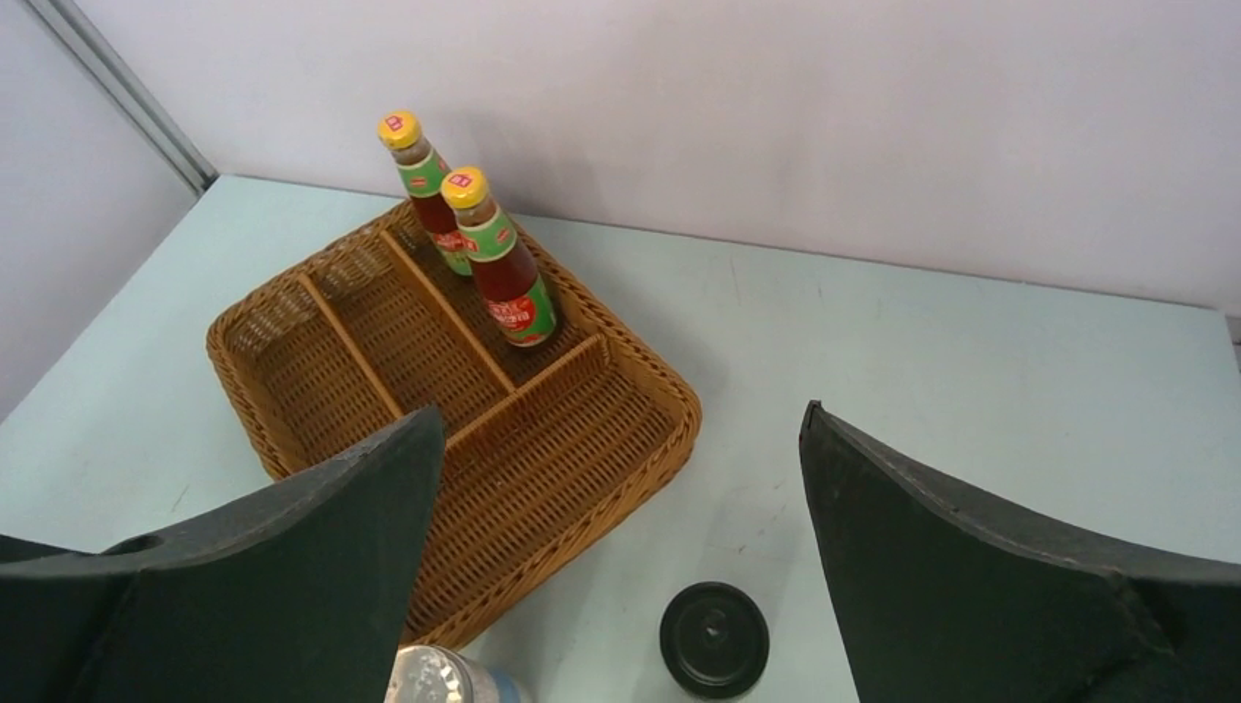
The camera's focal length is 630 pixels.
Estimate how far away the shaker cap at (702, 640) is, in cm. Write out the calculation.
Real size ~ 6.0 cm
Endpoints: (660, 640), (769, 640)
Size in pixels = 769 - 660 = 109 px
Distance = focal length * real size / size in pixels = 630 * 6.0 / 109 = 34.7 cm
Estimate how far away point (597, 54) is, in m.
0.527
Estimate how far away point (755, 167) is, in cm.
57.6
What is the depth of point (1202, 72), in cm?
41.0
